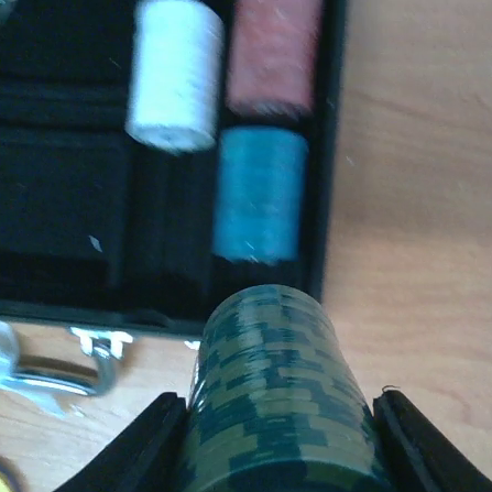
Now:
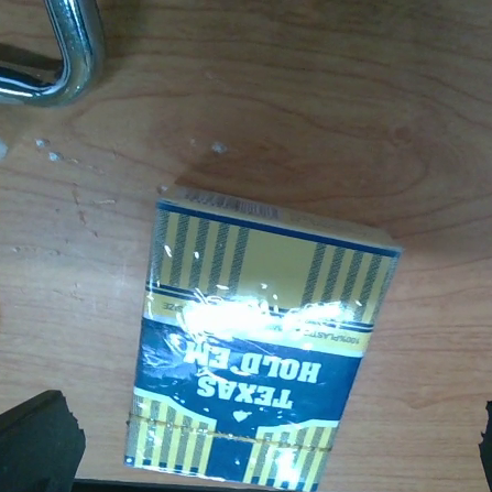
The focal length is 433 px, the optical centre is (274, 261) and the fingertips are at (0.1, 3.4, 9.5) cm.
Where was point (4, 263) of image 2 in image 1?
[40, 472]
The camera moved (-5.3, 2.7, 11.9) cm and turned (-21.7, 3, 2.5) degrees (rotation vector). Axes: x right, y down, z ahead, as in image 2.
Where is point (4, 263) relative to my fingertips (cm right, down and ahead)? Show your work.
Same point in image 1: (40, 472)
Lens distortion: too large to triangulate
Estimated depth ~ 13.3 cm
Right of the camera = (x - centre x) * depth / focal length = (4 - 274) * 13.3 / 433 = -8.3 cm
Down from the camera = (y - centre y) * depth / focal length = (263 - 261) * 13.3 / 433 = 0.1 cm
Offset = (right, down, depth) - fingertips = (-8.3, 0.1, 13.3) - (0.1, 3.4, 9.5) = (-8.4, -3.3, 3.8) cm
Would closing now pinch that exact spot? no
